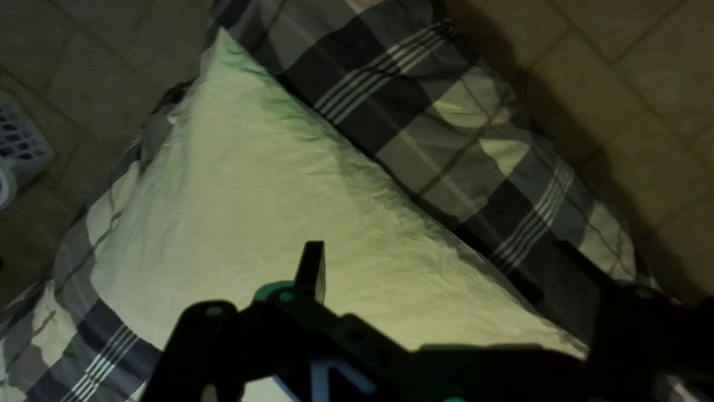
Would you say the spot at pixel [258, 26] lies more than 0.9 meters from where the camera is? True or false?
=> False.
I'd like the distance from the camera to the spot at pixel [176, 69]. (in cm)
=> 125.7 centimeters.
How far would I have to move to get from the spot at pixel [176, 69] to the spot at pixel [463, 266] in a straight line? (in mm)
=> 1144 millimeters.
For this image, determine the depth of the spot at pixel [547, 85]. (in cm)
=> 103.6 centimeters.
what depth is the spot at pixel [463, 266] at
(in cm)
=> 48.1 centimeters.
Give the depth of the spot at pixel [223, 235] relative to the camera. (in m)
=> 0.548 meters.
